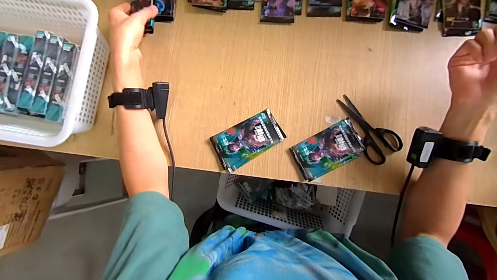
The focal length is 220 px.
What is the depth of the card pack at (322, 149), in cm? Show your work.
Edge pixels: (298, 166), (358, 134)
Real size across the view ≈ 13.7 cm
Size in the image = √((358 − 298)² + (166 − 134)²) = 68 px
Depth = focal length × real size / size in the image = 220 × 13.7 / 68 = 44.3 cm
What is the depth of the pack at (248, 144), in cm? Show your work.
Edge pixels: (218, 157), (275, 120)
Real size across the view ≈ 14.1 cm
Size in the image = √((275 − 218)² + (157 − 120)²) = 68 px
Depth = focal length × real size / size in the image = 220 × 14.1 / 68 = 45.6 cm
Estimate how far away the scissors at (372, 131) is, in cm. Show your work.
Edge pixels: (336, 99), (385, 162)
Real size across the view ≈ 16.1 cm
Size in the image = √((385 − 336)² + (162 − 99)²) = 80 px
Depth = focal length × real size / size in the image = 220 × 16.1 / 80 = 44.3 cm
